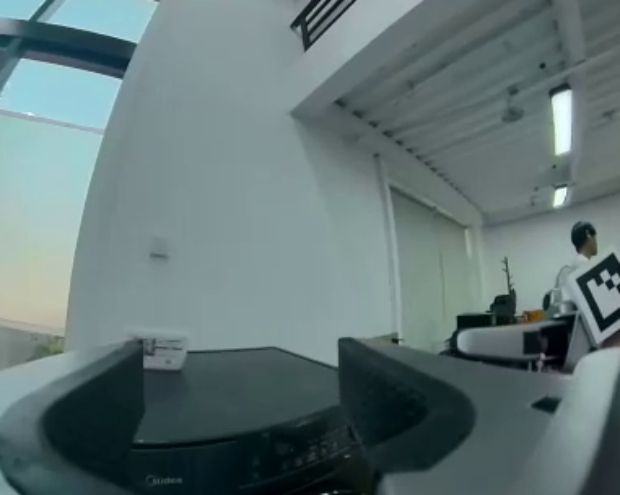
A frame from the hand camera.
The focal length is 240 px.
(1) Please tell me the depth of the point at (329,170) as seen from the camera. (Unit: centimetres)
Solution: 193.4 centimetres
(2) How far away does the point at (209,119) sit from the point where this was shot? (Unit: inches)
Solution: 49.7 inches
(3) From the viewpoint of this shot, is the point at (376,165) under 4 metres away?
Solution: Yes
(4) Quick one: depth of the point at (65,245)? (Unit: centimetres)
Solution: 91.8 centimetres
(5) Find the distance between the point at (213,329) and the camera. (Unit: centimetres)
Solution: 114.2 centimetres
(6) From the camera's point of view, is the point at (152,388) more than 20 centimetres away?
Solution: Yes
